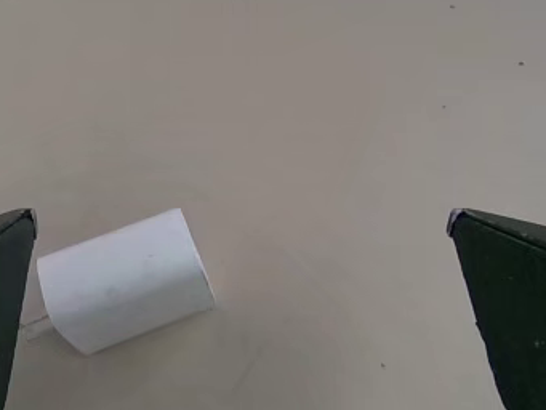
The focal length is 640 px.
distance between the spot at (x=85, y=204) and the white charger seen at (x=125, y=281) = 5.6 centimetres.
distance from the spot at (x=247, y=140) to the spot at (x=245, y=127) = 0.6 centimetres.
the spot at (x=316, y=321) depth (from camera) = 20.0 centimetres.
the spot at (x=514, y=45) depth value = 24.8 centimetres.
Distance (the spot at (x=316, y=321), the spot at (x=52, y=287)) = 8.1 centimetres.
